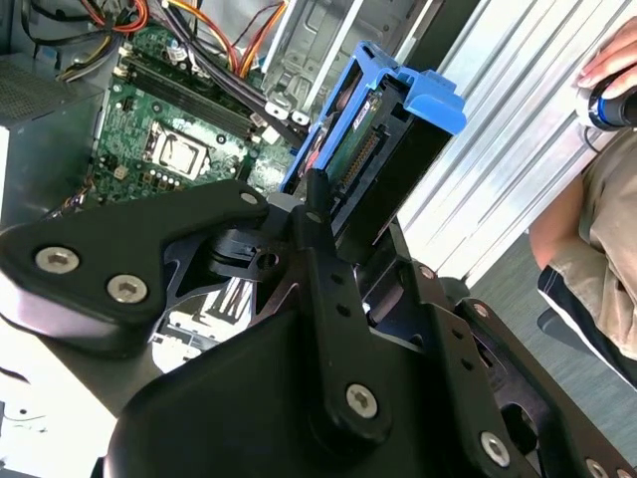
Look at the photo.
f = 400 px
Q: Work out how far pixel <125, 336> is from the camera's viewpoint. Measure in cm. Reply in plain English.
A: Looking through the camera, pixel <125, 336> is about 6.5 cm away.
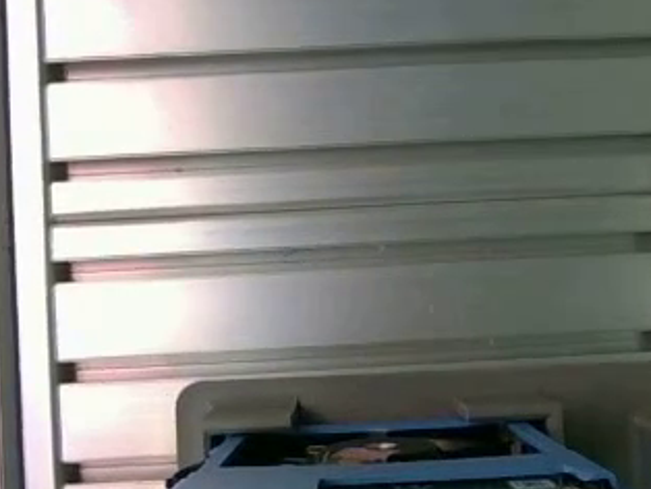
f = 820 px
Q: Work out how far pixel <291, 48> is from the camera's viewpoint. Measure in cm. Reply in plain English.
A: Looking through the camera, pixel <291, 48> is about 33.3 cm away.
